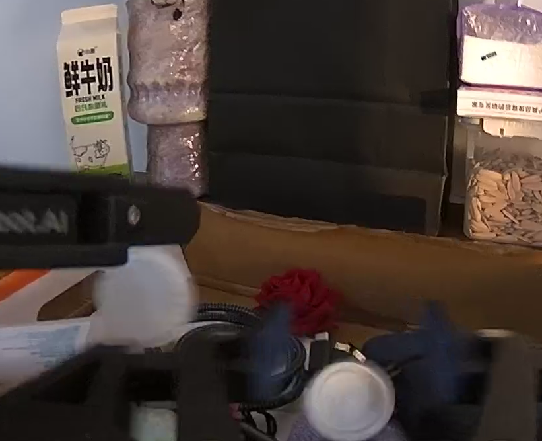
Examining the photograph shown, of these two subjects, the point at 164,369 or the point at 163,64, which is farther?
the point at 163,64

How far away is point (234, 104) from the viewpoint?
0.52 meters

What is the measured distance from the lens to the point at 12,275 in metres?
0.26

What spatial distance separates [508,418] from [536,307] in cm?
24.9

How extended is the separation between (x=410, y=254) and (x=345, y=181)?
196 millimetres

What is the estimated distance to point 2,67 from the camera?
834 mm

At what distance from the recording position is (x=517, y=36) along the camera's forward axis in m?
0.35

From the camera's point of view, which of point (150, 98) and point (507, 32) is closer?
point (507, 32)

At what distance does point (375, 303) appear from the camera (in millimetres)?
321

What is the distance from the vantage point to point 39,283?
0.897 feet

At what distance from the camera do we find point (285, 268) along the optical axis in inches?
13.65

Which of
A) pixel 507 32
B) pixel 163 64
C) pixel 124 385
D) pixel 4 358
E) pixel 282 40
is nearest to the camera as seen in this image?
pixel 124 385

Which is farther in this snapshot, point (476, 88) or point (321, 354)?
point (476, 88)

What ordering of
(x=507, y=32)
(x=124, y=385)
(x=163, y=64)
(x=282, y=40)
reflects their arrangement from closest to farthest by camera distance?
(x=124, y=385) < (x=507, y=32) < (x=282, y=40) < (x=163, y=64)

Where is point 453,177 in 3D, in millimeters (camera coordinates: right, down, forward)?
(179, -42, 458)

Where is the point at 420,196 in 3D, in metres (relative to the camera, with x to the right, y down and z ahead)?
(0.142, -0.023, 0.455)

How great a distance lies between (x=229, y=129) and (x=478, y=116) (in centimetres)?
26.8

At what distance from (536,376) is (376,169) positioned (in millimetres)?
400

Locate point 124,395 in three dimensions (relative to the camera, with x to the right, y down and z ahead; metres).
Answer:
(-0.025, 0.029, 0.075)

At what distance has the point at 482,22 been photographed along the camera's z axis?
35.7 cm

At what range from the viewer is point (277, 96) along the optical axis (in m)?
0.49

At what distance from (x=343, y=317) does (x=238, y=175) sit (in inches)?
9.86

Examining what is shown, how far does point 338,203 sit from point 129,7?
32.6cm
